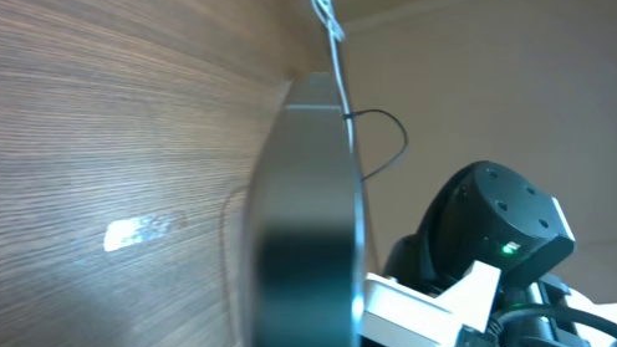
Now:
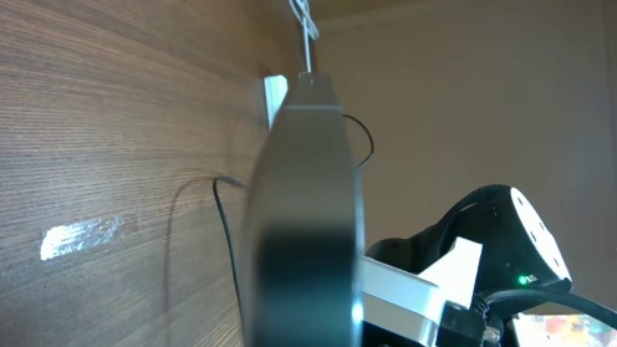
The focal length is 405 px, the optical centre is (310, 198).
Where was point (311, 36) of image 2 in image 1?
[337, 38]
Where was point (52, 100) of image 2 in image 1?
[108, 106]
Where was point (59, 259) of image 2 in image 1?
[121, 250]
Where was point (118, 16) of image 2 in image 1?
[159, 29]
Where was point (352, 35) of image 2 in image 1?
[378, 33]
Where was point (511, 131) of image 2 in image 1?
[549, 115]
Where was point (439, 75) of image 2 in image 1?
[469, 64]
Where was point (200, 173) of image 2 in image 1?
[241, 172]
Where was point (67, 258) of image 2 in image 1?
[129, 249]
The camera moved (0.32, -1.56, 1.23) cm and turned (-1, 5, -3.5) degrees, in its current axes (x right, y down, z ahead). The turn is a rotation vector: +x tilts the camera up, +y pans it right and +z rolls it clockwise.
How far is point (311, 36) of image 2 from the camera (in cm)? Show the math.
Same point in image 1: (337, 38)
Lens distortion: small
Without the rotation = (337, 38) rotated by (1, -5, 3.5) degrees = (312, 31)
Shift in y = 31 − 36 = -5 px, too small to triangulate
Estimated depth ≈ 93.0 cm
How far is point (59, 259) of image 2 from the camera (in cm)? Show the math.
Same point in image 1: (121, 250)
Lens distortion: small
Without the rotation = (121, 250) rotated by (1, -5, 3.5) degrees = (74, 232)
Shift in y = 232 − 259 = -27 px
Pixels from centre = 232 − 198 = 34 px
Depth = (focal length × move down − pixels from centre × move ahead) ÷ shift = (405 × (-1.56) − 34 × 1.23) ÷ (-27) = (-631.8 − 41.82) ÷ (-27) = -673.62 ÷ (-27) = 24.9 cm
